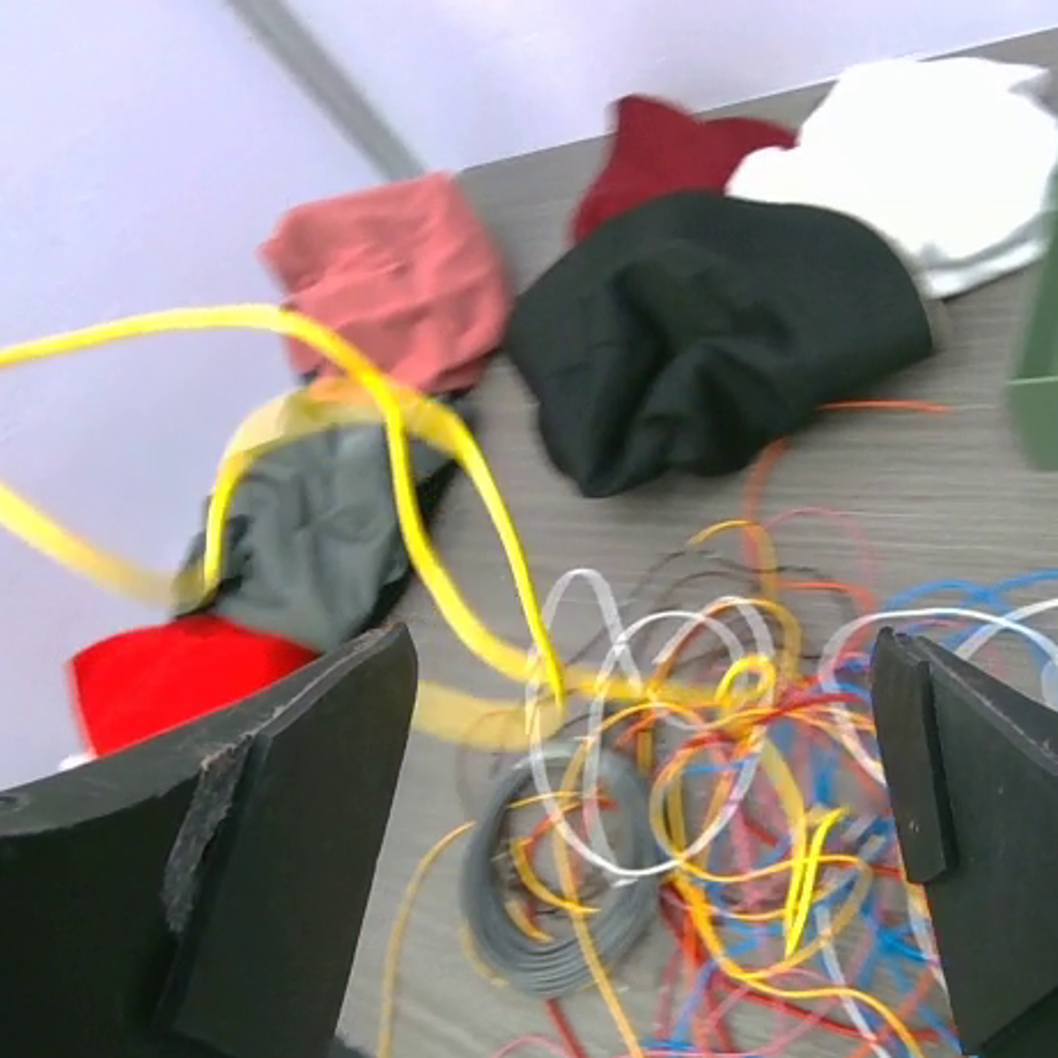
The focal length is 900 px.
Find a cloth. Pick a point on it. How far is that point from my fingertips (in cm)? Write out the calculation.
Where the fingertips would meet: pixel (642, 658), depth ≈ 14.9 cm
Cloth: pixel (694, 331), depth ≈ 50.9 cm
Ahead = object depth - fingertip depth = 50.9 - 14.9 = 36.0 cm
Right of the fingertips ≈ 2.2 cm
Down from the fingertips ≈ -14.1 cm
Distance = sqrt(ahead^2 + right^2 + down^2) = sqrt(36.0^2 + 2.2^2 + (-14.1)^2) = 38.7 cm
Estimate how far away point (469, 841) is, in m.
0.467
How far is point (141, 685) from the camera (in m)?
0.588
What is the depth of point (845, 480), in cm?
47.9
